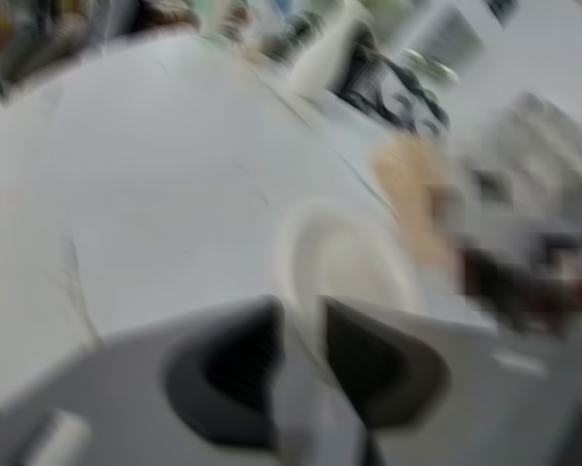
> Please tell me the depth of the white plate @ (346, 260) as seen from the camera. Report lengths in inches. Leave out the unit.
6.6
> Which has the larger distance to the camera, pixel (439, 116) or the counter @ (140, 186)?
pixel (439, 116)
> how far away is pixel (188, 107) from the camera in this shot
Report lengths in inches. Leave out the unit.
6.7
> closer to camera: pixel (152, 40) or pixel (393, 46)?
pixel (152, 40)
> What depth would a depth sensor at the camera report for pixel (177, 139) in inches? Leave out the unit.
5.7
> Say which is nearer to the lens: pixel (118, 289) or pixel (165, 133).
pixel (118, 289)
